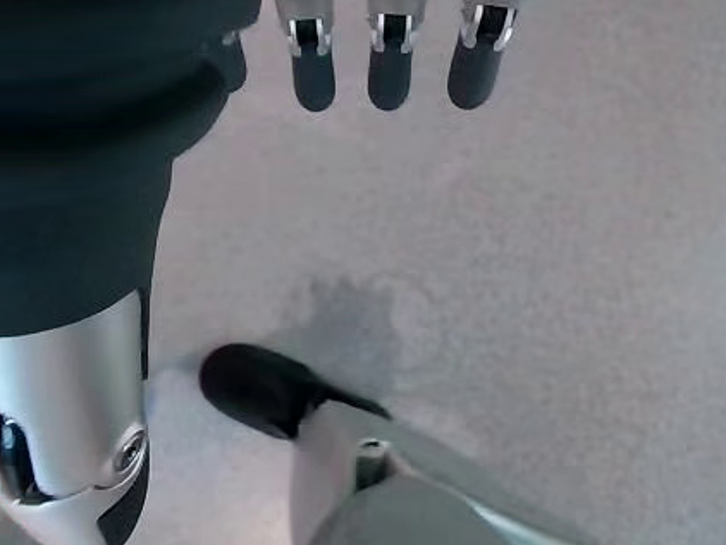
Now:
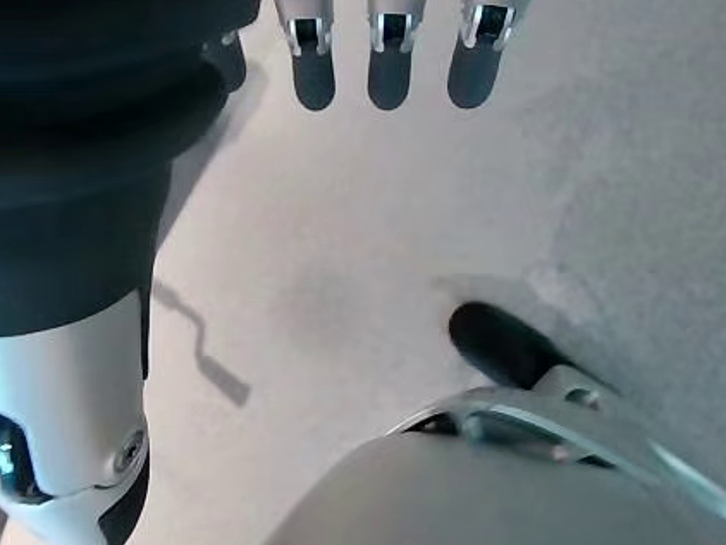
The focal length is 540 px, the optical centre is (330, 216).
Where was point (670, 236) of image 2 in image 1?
[406, 241]
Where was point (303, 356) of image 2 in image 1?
hidden
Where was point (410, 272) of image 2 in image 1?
[156, 318]
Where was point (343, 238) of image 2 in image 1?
hidden
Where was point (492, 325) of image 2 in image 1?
[250, 367]
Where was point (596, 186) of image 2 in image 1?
[336, 200]
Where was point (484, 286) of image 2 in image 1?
[239, 319]
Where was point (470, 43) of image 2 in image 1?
on the gripper
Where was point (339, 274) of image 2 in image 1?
hidden
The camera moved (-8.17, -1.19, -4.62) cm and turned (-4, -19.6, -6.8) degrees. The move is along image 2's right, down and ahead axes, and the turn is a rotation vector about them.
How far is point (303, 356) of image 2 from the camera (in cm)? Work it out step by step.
Same point in image 1: hidden, so can't triangulate
Depth by eye ≈ 65.3 cm
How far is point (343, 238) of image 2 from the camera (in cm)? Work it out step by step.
Same point in image 1: hidden, so can't triangulate
Depth by eye ≈ 66.4 cm
